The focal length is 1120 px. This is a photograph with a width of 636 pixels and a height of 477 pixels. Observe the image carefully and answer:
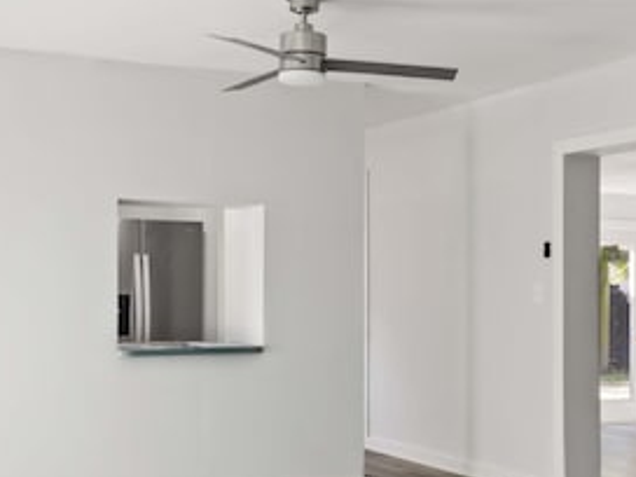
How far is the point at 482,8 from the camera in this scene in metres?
5.03

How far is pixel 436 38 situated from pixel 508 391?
242cm

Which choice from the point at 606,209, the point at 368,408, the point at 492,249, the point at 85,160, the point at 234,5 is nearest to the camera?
the point at 234,5

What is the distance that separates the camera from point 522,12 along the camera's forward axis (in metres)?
5.11

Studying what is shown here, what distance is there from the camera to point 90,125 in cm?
606

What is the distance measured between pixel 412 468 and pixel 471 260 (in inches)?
58.8

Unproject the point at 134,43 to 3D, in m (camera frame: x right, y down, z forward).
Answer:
(-0.93, -0.98, 5.74)

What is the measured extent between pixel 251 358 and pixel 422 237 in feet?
6.51

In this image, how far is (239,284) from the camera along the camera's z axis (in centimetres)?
662

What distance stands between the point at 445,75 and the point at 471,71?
5.64 feet

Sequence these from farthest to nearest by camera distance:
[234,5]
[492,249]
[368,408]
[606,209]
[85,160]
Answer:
[606,209], [368,408], [492,249], [85,160], [234,5]

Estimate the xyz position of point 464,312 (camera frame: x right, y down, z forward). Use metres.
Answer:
(0.97, 0.49, 7.40)

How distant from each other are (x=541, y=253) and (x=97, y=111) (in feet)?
8.86

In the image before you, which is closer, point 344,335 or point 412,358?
point 344,335

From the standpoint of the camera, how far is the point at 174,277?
6.35 meters

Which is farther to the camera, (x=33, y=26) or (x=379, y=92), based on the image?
(x=379, y=92)

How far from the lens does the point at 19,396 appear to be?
229 inches

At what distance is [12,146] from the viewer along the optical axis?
19.2 ft

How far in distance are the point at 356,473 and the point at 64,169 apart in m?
2.48

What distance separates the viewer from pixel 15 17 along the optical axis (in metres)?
5.22

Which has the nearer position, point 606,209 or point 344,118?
point 344,118

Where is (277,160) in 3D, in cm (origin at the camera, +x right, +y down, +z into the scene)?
(-24, -45, 657)

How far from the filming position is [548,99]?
663 cm
